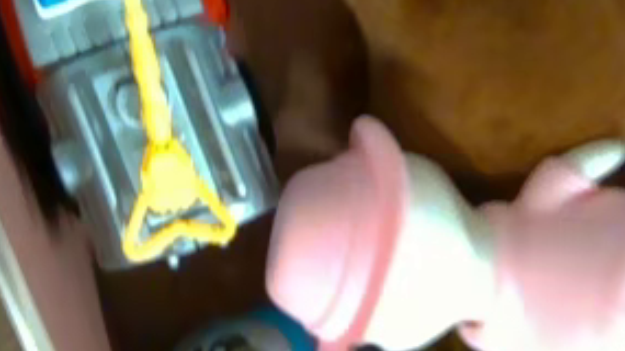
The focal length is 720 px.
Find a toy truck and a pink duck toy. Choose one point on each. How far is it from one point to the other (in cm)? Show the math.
Toy truck: pixel (110, 3), depth ≈ 16.0 cm
Pink duck toy: pixel (569, 279), depth ≈ 16.3 cm
Difference in the image plane ≈ 12.2 cm
Depth difference = 16.3 - 16.0 = 0.3 cm
Total distance = √(difference in the image plane² + depth difference²) = √(12.2² + 0.3²) = 12.2 cm
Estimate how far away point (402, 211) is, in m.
0.156
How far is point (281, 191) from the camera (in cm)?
17.9
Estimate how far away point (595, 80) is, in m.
0.167
